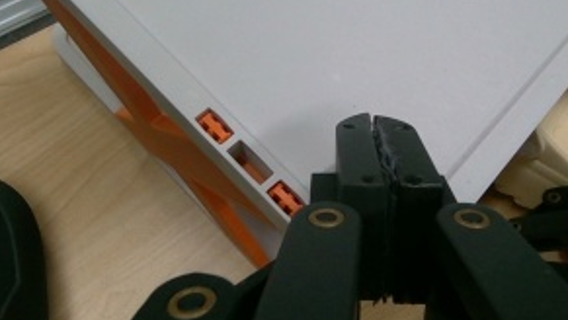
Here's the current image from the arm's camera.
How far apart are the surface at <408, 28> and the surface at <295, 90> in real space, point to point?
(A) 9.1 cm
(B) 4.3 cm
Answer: B
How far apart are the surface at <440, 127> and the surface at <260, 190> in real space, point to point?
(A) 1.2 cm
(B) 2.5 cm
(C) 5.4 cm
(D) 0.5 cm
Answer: C
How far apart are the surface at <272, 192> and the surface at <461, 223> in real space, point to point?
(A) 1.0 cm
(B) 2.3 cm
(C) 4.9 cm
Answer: C
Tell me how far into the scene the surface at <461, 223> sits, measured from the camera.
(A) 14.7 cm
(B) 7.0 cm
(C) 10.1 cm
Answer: B
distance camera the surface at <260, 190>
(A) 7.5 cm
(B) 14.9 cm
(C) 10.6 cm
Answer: C
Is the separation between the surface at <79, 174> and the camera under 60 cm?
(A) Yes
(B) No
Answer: A
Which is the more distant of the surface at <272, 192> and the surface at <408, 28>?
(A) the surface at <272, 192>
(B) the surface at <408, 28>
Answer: B
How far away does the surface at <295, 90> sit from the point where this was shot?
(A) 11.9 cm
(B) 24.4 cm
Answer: A
